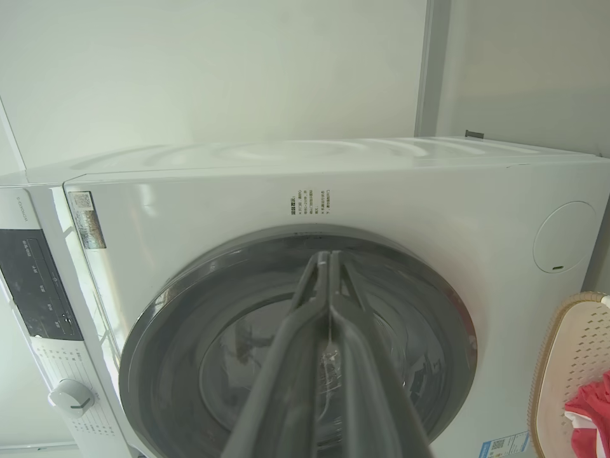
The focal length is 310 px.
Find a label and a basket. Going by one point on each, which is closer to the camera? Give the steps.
Label: at (309, 202), depth: about 36.0 cm
Basket: at (598, 342), depth: about 41.1 cm
Comparison: 36.0 < 41.1
Closer to the camera: label
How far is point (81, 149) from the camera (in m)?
0.815
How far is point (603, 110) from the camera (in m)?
0.457
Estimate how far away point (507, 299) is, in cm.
46.5
